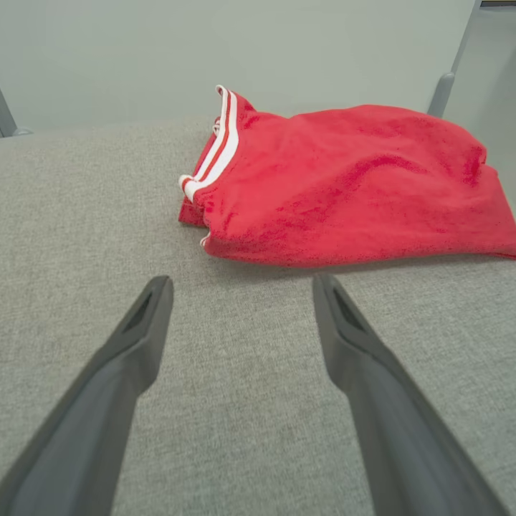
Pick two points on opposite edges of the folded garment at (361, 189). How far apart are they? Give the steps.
Actual size: about 19.5 cm
Endpoints: (194, 169), (510, 207)
Apparent size = sqrt((510 - 194)^2 + (207 - 169)^2) = 318 px
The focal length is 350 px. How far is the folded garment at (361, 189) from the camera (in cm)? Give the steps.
Distance = focal length * actual size / apparent size = 350 * 19.5 / 318 = 21.5 cm
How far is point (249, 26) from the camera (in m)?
0.609
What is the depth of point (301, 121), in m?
0.276
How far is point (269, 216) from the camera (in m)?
0.185
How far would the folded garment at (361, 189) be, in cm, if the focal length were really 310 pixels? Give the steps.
Distance = focal length * actual size / apparent size = 310 * 19.5 / 318 = 19.0 cm
